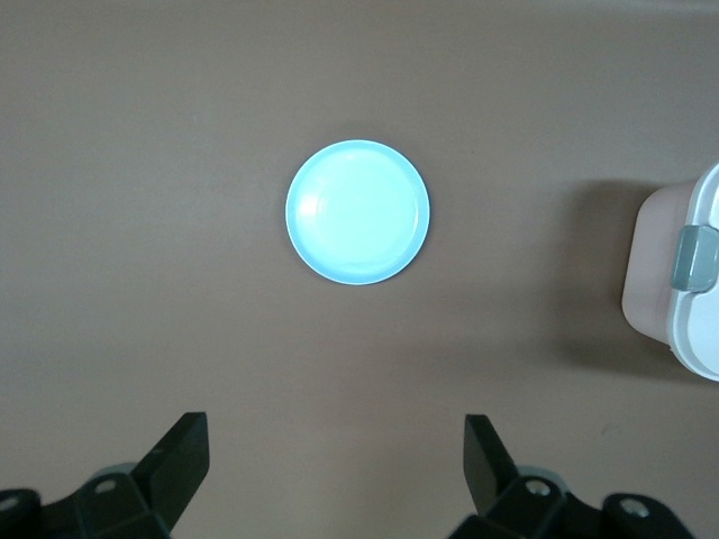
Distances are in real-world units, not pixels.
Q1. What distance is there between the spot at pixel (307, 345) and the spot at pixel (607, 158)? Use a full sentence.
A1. From the spot at pixel (307, 345) to the spot at pixel (607, 158) it is 0.471 meters.

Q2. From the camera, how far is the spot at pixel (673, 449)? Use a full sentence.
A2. The camera is separated from the spot at pixel (673, 449) by 0.600 meters.

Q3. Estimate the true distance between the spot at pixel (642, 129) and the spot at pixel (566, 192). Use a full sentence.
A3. The distance separating the spot at pixel (642, 129) and the spot at pixel (566, 192) is roughly 0.126 meters.

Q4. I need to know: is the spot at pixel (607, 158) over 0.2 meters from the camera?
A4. yes

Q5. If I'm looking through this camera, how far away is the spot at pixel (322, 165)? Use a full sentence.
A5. From the viewpoint of this photo, the spot at pixel (322, 165) is 0.567 meters away.

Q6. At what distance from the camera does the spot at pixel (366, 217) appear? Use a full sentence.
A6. As far as I can tell, the spot at pixel (366, 217) is 0.575 meters from the camera.

